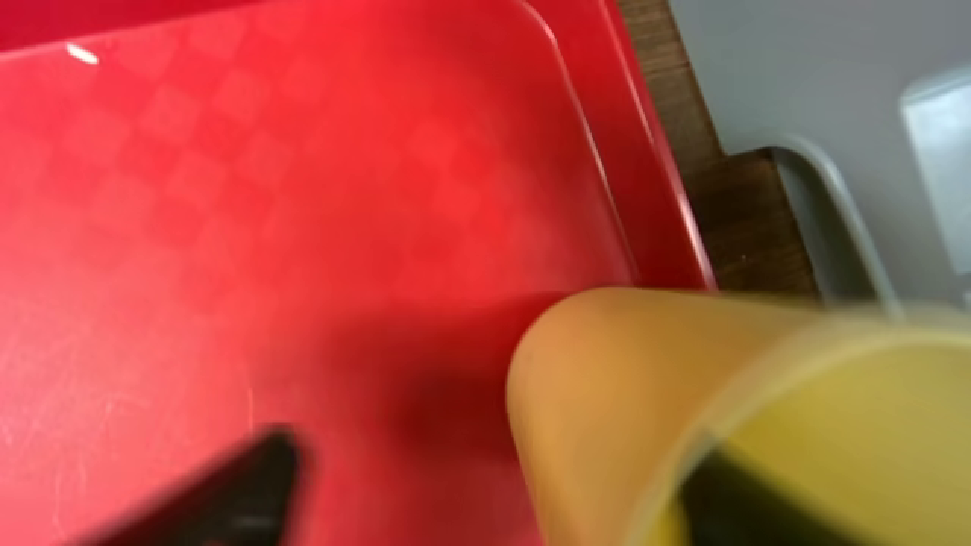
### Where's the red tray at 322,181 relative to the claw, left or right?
left

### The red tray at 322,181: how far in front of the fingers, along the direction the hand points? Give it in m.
0.059

